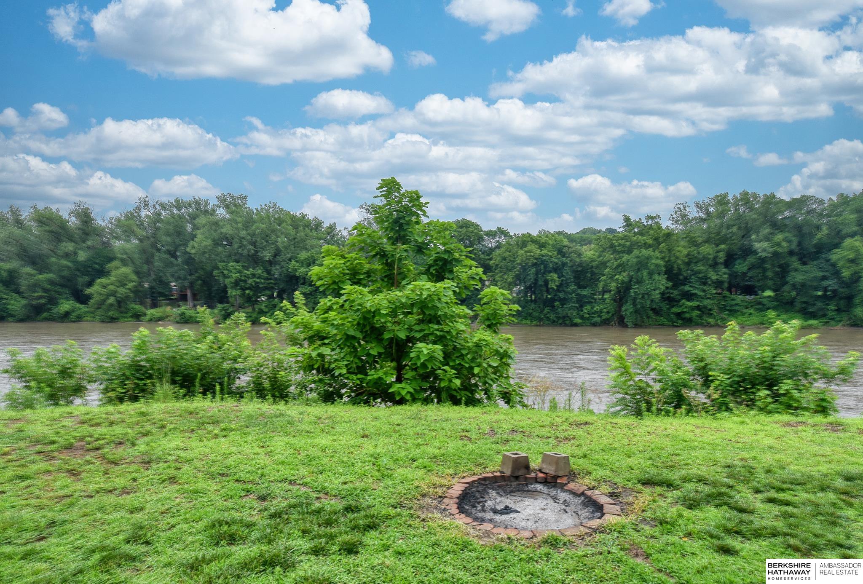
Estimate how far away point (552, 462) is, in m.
4.934
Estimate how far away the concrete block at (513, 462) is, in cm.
498.8
